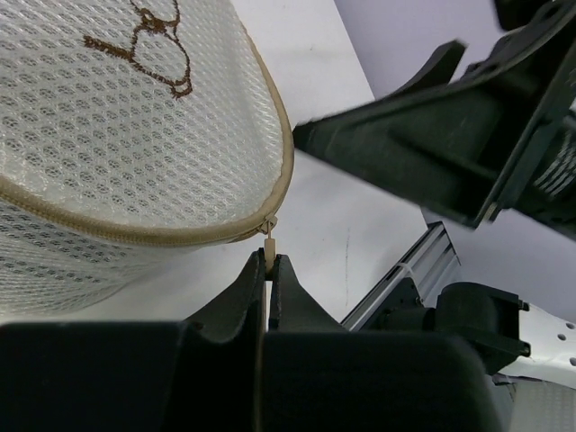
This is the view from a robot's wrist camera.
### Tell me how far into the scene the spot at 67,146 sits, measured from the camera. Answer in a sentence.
I'd say 98 millimeters.

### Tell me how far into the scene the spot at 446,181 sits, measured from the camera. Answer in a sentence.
I'd say 158 millimeters.

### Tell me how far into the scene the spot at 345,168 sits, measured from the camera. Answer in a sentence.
I'd say 152 millimeters.

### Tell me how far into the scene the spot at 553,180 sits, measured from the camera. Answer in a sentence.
I'd say 170 millimeters.

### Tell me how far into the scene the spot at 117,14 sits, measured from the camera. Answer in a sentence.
I'd say 118 millimeters.

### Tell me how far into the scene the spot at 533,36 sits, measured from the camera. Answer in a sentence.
I'd say 142 millimeters.

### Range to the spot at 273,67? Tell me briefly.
432 millimeters, roughly.

